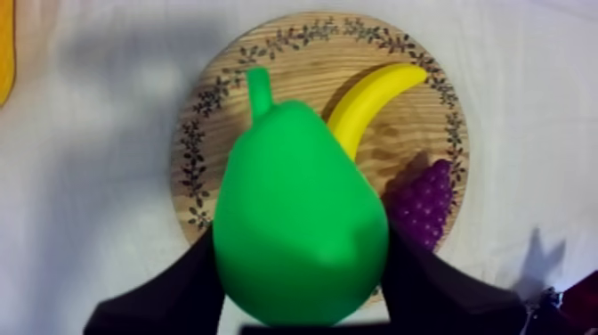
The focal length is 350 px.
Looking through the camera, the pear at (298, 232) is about 0.104 m away.
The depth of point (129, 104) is 0.308 m.
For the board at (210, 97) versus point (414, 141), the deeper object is point (414, 141).
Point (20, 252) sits 0.300 m from the camera.
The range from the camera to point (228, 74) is 0.312 m.
